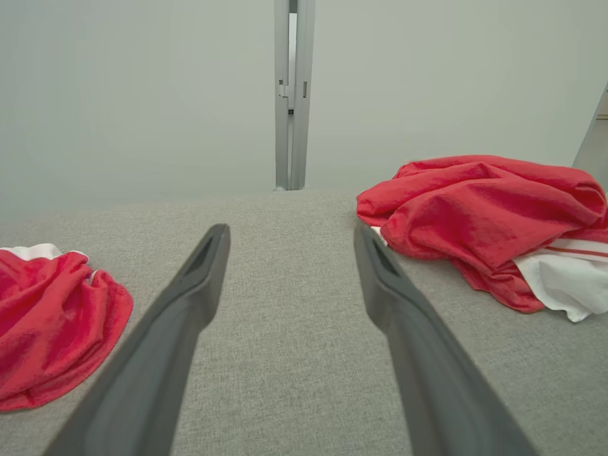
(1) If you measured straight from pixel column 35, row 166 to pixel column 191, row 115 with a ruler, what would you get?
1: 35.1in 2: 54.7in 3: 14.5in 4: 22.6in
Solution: 3
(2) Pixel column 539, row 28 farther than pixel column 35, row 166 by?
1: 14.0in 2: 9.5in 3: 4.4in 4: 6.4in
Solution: 4
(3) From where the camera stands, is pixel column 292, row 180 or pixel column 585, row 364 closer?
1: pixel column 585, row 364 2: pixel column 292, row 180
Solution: 1
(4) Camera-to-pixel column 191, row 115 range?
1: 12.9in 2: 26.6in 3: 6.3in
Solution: 2
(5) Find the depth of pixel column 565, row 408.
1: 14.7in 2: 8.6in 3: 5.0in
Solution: 2
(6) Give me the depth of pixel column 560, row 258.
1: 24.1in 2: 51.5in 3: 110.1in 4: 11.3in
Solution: 4
